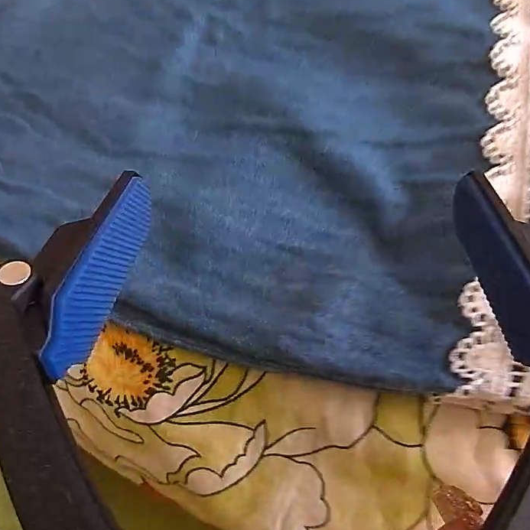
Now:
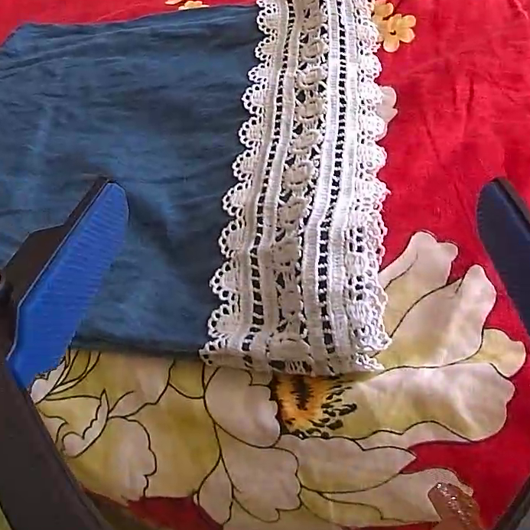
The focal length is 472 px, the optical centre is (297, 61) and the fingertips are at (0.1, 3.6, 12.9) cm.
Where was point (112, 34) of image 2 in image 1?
out of view
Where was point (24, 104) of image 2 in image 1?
[159, 6]
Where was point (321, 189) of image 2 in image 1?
out of view
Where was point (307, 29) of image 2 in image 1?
out of view
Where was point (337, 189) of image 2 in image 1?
out of view
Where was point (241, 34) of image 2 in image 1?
out of view
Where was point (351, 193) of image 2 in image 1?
out of view
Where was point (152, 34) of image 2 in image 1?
out of view
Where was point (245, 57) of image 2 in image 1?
[480, 1]
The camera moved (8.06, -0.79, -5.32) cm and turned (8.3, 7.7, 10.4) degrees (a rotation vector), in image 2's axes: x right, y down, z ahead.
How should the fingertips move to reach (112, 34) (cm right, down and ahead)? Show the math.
Match in image 1: out of view, so can't triangulate
Depth by eye ≈ 31.1 cm
Right of the camera ≈ -13.0 cm
Down from the camera ≈ -1.9 cm
From the fingertips = (right, down, depth) − fingertips = (-13.0, -1.9, 31.1) − (0.1, 3.6, 12.9) = (-13.1, -5.5, 18.2) cm
Is that point where the fingertips would close? no
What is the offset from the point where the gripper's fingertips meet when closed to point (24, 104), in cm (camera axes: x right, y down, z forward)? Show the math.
Match in image 1: (159, 6)
Lens distortion: too large to triangulate
Depth by eye ≈ 27.8 cm
Right of the camera ≈ -18.4 cm
Down from the camera ≈ 2.9 cm
From the fingertips = (right, down, depth) − fingertips = (-18.4, 2.9, 27.8) − (0.1, 3.6, 12.9) = (-18.5, -0.7, 14.9) cm
Is that point where the fingertips would close? no
